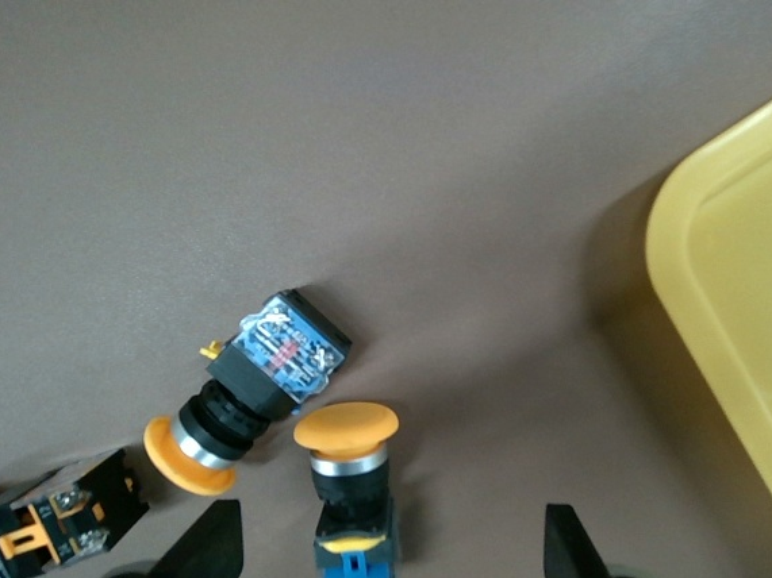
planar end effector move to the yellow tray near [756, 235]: Right 14.3 centimeters, then up 9.1 centimeters
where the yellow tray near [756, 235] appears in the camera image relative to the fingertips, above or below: Above
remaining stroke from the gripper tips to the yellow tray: 5.6 centimeters
